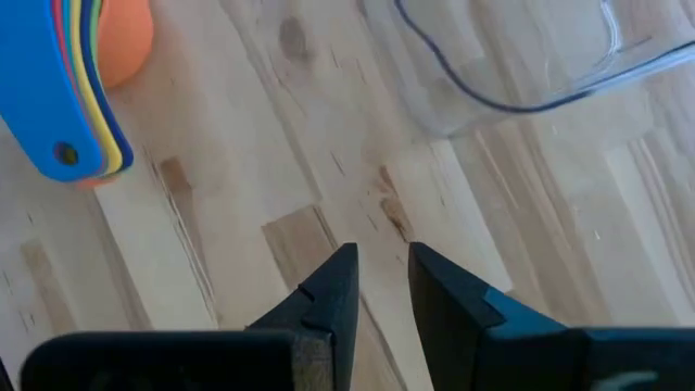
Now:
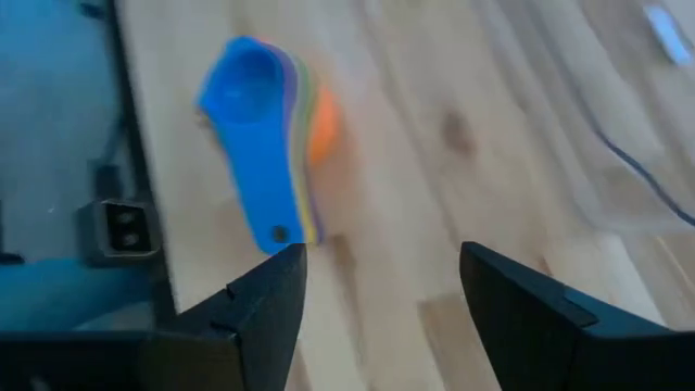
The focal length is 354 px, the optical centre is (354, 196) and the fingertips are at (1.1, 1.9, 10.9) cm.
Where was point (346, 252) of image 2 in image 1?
[180, 178]
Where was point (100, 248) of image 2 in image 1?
out of view
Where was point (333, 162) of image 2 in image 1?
[156, 67]
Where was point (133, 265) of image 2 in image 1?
out of view
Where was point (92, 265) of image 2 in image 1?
out of view
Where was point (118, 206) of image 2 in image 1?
out of view
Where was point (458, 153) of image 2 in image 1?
[298, 63]
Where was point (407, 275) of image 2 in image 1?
[250, 198]
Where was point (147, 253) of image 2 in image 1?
out of view
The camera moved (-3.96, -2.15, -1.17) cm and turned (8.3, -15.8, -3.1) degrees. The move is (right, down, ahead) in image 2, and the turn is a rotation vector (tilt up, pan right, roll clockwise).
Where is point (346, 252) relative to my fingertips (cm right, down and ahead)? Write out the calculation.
In image 1: (180, 178)
Lens distortion: small
Corrected for the turn = (180, 178) rotated by (-8.3, 15.8, 3.1) degrees = (289, 223)
Shift in x = 289 − 346 = -57 px
Pixels from centre = 289 − 354 = -65 px
Depth = (focal length × move right − pixels from centre × move ahead) / shift = (354 × (-3.96) − (-65) × (-1.17)) / (-57) = (-1401.84 − 76.05) / (-57) = -1477.89 / (-57) = 25.9 cm
Right of the camera = (x − centre x) × depth / focal length = (346 − 354) × 25.9 / 354 = -0.6 cm
Down from the camera = (y − centre y) × depth / focal length = (252 − 196) × 25.9 / 354 = 4.1 cm
From the fingertips = (right, down, depth) − fingertips = (-0.6, 4.1, 25.9) − (1.1, 1.9, 10.9) = (-1.7, 2.2, 15.0) cm
Between the fingers? no
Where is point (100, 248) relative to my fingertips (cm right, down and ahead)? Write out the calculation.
In image 1: out of view, so can't triangulate
Estimated depth ≈ 24.4 cm
Right of the camera ≈ -17.7 cm
Down from the camera ≈ 3.6 cm
From the fingertips = (right, down, depth) − fingertips = (-17.7, 3.6, 24.4) − (1.1, 1.9, 10.9) = (-18.8, 1.7, 13.5) cm
Between the fingers? no
